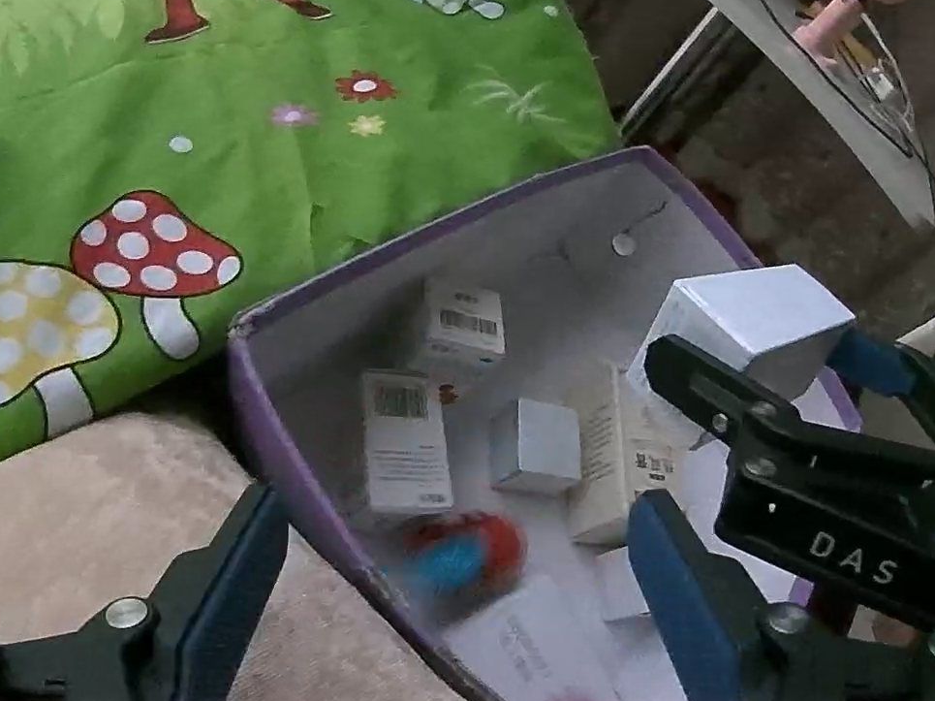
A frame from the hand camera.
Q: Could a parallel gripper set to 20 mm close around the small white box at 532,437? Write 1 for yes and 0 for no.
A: 0
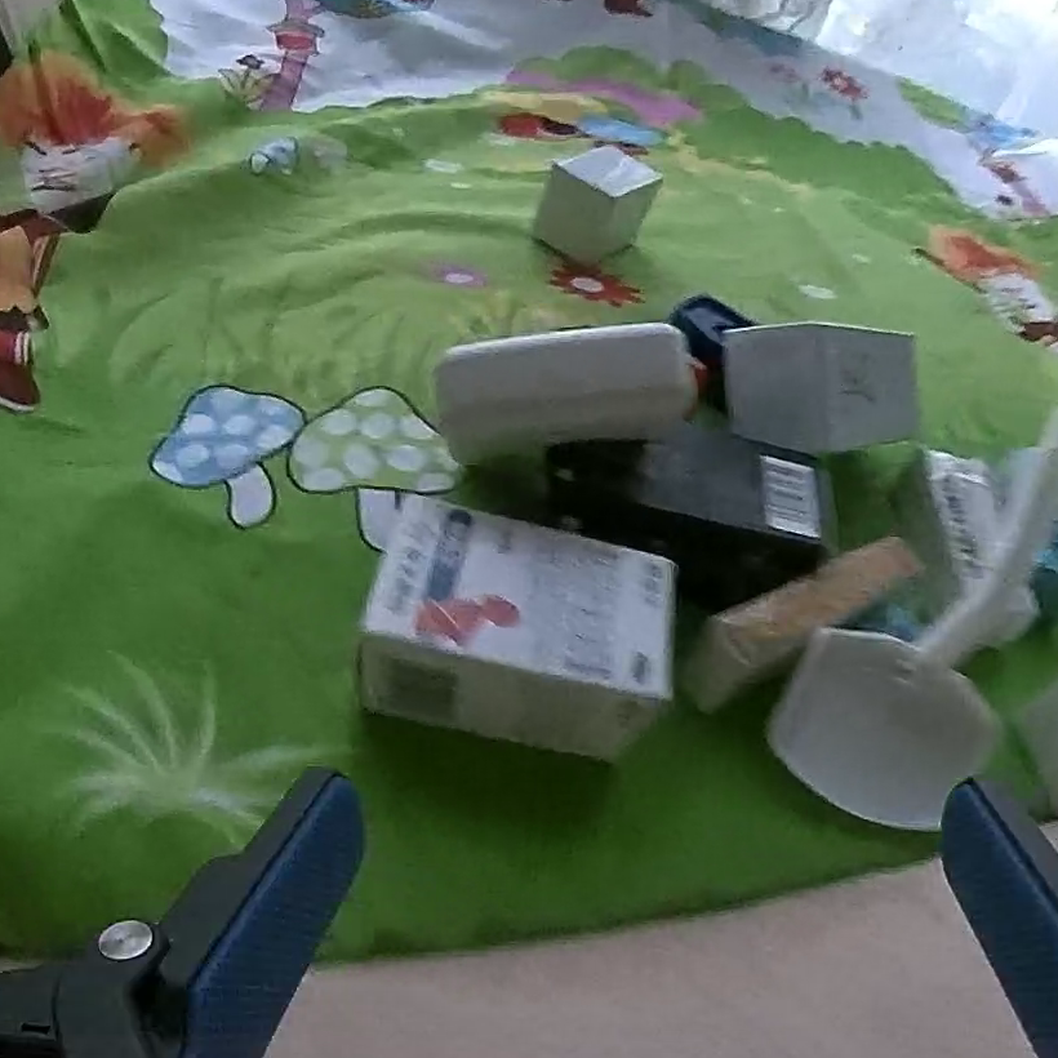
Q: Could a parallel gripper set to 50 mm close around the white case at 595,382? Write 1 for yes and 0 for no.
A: 1
